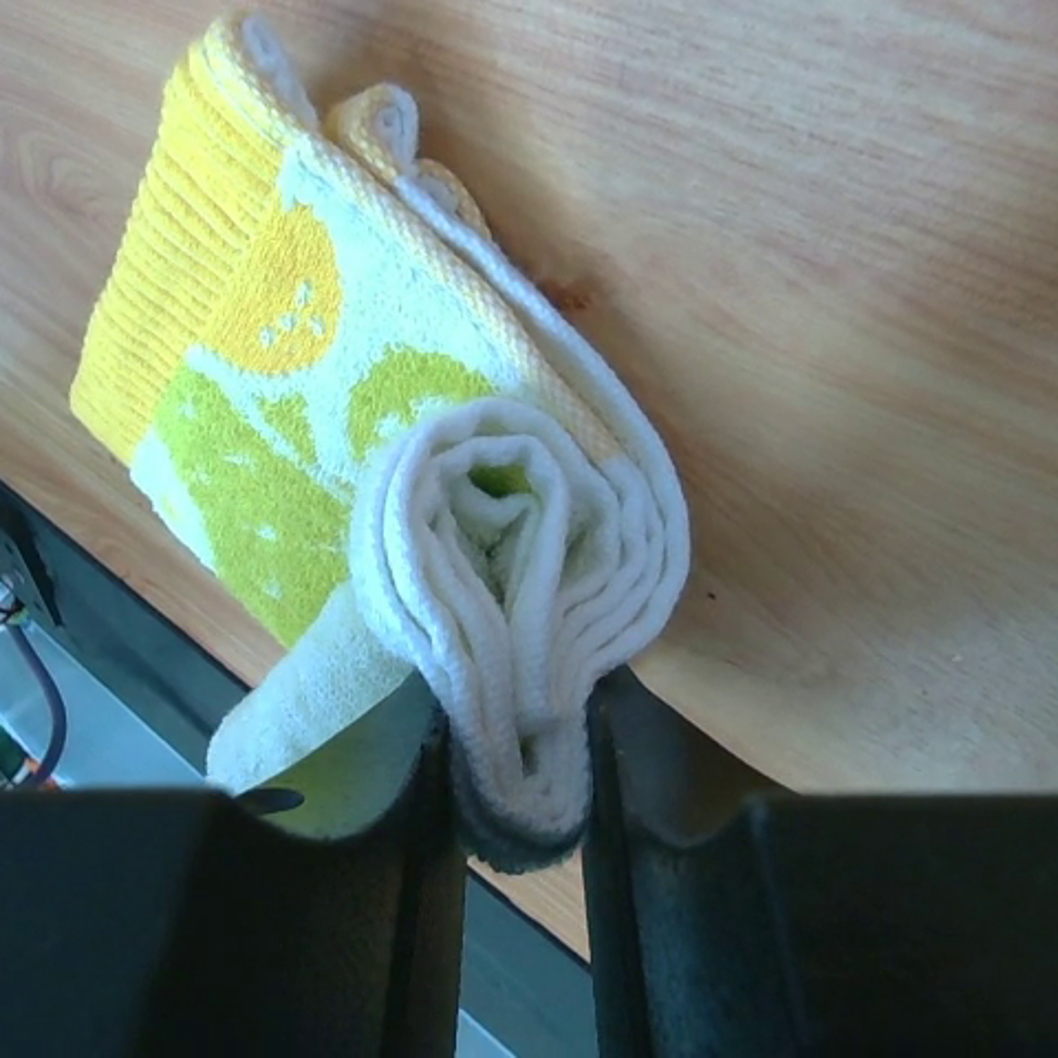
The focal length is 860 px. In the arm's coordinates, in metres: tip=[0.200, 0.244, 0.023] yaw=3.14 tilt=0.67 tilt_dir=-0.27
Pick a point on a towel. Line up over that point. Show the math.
Towel: at (349, 406)
Going straight down, the gripper lands at: (566, 603)
Error right in the picture ≈ -0.028 m
Error up in the picture ≈ 0.040 m
Picture right, in the arm's axes = (cos(yaw), sin(yaw)) = (cos(3.14), sin(3.14)) = (-1.000, 0.002)
Picture up, in the arm's axes = (-sin(yaw), cos(yaw)) = (-0.002, -1.000)
Move = error right × picture right + error up × picture up = -0.028 × (-1.000, 0.002) + 0.040 × (-0.002, -1.000) = (0.028, -0.040) m
New position = tip + move = (0.200, 0.244) + (0.028, -0.040) = (0.228, 0.204) m
Distance to move = √(0.028² + (-0.040)²) = 0.049 m
Already lined up (within 0.02 m)? 0.049 ≥ 0.02, so no
